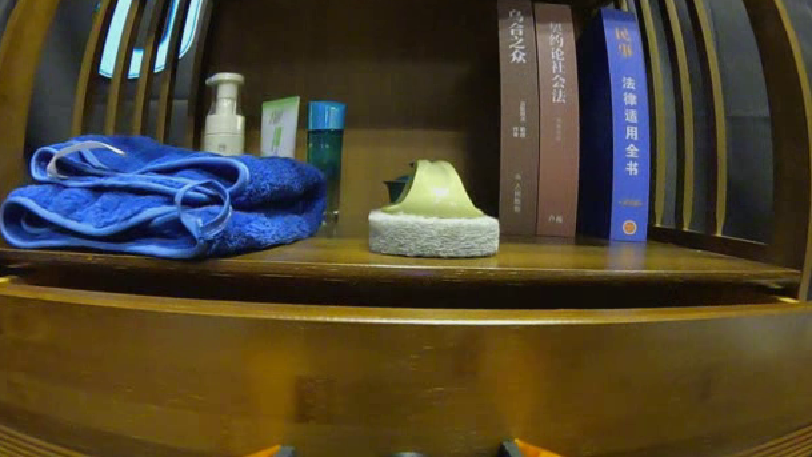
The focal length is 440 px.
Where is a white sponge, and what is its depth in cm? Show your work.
Position in the image: (418, 236)
Edge pixels: (370, 231), (498, 238)
Size in pixels = sqrt((498 - 370)^2 + (238 - 231)^2) = 128 px
Physical size: about 6.7 cm
Depth = focal length * physical size / size in pixels = 440 * 6.7 / 128 = 23.0 cm
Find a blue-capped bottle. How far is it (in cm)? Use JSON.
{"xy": [322, 109], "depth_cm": 40.2}
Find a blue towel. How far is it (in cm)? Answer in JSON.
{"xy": [156, 189], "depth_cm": 19.0}
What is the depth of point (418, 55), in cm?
49.2
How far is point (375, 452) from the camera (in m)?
0.140
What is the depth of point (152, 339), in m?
0.133
